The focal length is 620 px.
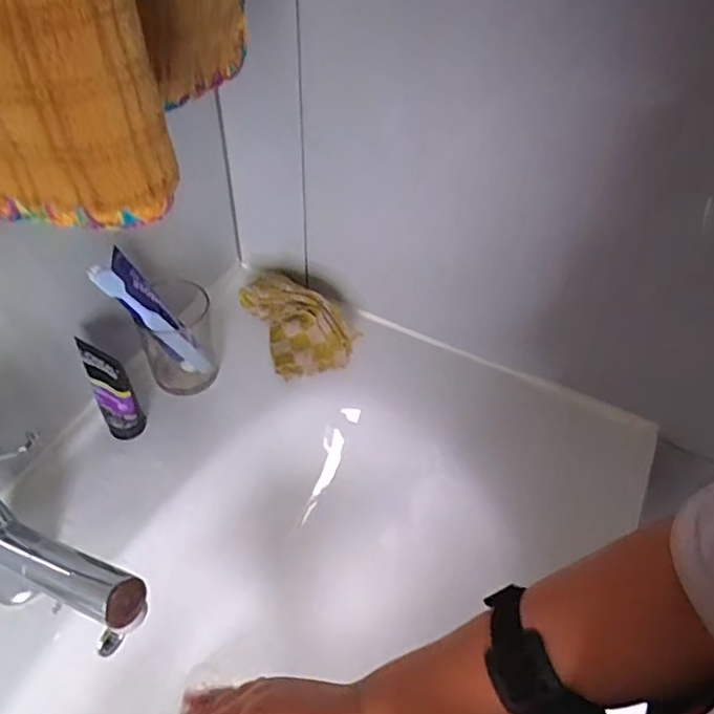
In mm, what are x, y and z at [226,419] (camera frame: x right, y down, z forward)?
(-131, 63, 624)

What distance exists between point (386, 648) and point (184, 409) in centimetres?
32.7

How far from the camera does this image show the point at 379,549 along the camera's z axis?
0.66 meters

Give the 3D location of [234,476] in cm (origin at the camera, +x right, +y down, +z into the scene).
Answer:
(-12.6, 12.2, 63.3)

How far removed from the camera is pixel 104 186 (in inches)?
7.16

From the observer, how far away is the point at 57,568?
37.5 centimetres

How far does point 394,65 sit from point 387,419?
0.34 meters

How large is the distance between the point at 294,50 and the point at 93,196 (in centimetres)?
42.0

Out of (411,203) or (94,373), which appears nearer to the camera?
(94,373)

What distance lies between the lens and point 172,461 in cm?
60.8

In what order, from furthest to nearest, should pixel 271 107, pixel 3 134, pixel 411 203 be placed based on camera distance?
pixel 411 203 > pixel 271 107 > pixel 3 134

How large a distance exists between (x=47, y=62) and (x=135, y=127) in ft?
0.09

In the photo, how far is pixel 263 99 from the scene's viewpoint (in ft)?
1.93

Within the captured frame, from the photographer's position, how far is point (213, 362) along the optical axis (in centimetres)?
63.3

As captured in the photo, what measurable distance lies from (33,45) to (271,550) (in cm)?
56.8

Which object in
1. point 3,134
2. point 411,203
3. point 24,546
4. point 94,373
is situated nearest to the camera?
point 3,134

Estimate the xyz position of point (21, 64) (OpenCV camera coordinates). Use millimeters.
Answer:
(-85, -74, 157)

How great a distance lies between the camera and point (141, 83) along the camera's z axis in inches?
6.89

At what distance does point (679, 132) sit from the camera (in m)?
0.53

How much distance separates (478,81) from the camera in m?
0.48

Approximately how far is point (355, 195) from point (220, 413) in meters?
0.27

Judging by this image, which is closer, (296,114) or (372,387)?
(296,114)
